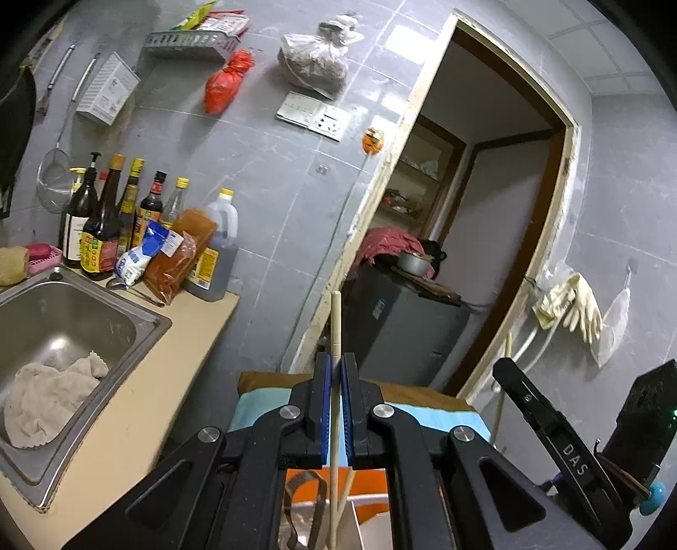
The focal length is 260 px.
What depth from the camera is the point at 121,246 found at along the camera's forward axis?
0.45m

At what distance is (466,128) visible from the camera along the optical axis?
1612 mm

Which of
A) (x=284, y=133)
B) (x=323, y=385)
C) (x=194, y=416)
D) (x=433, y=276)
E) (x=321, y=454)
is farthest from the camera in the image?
(x=433, y=276)

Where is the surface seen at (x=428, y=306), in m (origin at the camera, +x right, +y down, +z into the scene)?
(0.442, 0.053, 1.169)

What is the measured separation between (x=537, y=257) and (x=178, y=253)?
1155 mm

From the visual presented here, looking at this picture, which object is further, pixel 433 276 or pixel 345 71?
pixel 433 276

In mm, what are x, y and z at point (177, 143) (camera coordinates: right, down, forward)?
(-405, -391, 499)

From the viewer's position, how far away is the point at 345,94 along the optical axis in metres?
0.52

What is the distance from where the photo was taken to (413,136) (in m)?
1.79

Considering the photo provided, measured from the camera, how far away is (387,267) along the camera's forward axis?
1619 mm

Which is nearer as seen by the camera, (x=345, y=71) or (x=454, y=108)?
(x=345, y=71)

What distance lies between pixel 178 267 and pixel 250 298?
0.758 ft

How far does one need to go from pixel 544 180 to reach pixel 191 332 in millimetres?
1352

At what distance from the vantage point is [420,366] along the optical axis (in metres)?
1.29

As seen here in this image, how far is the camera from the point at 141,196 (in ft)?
1.71

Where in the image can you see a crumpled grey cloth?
(50, 397)

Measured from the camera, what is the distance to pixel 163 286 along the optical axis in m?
0.46

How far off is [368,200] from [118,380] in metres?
0.65
